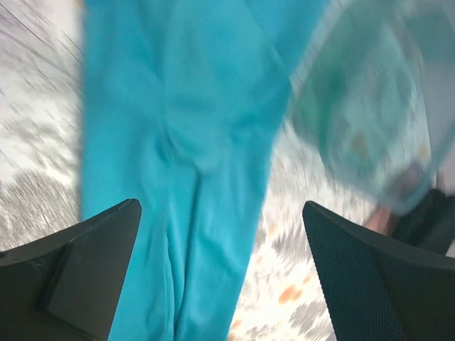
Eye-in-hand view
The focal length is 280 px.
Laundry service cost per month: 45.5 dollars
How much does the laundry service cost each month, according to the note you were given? The laundry service costs 45.5 dollars per month.
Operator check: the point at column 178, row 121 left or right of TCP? left
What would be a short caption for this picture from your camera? Gripper above creased teal fabric
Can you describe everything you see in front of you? A piece of teal-blue fabric with some creases lies over a pale, patterned surface. To the right is a translucent, blue-green object that looks like a container, with something dark near it. My two dark gripper fingers show at the lower left and lower right.
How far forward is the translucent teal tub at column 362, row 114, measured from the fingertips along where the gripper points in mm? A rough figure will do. about 294 millimeters
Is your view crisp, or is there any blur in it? Much of the view is soft and blurry, especially toward the top and right.
